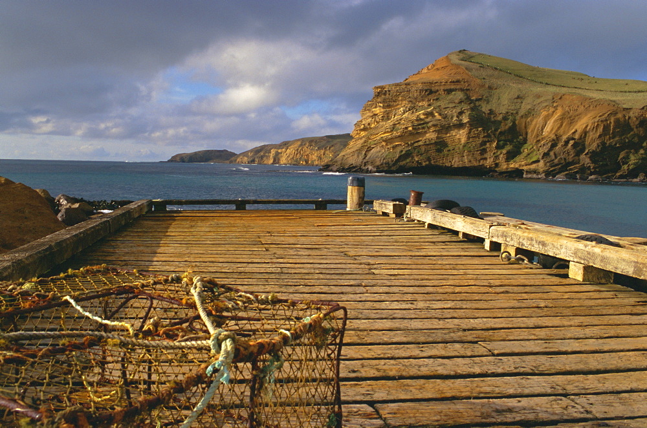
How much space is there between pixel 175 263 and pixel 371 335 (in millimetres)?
3111

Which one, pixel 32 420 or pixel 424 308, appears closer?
pixel 32 420

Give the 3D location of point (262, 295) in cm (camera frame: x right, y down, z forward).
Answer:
(-32, 43, 216)

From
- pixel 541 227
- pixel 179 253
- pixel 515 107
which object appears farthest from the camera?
pixel 515 107

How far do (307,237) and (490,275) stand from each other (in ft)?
11.2

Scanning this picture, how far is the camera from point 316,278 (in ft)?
15.9

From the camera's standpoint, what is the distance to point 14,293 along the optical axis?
2254mm

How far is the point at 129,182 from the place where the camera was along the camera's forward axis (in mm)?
65625

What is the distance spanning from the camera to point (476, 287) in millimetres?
4711

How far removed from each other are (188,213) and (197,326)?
824 centimetres

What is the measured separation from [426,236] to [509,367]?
16.4 ft

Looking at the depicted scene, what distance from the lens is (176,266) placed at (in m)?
5.19

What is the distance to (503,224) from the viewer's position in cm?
700

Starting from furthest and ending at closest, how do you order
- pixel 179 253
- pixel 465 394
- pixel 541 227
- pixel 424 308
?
pixel 541 227
pixel 179 253
pixel 424 308
pixel 465 394

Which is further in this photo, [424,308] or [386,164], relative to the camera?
[386,164]

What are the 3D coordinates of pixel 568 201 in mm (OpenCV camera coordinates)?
(22014, -1134, 37031)

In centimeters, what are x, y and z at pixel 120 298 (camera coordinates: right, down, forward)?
(-160, 66, 324)

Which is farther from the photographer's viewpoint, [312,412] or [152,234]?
[152,234]

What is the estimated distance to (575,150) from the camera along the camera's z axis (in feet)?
214

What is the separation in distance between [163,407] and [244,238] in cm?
596

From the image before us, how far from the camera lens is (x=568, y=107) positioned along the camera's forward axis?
69.9 meters

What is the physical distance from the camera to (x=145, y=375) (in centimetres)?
266

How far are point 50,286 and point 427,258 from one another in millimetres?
4733
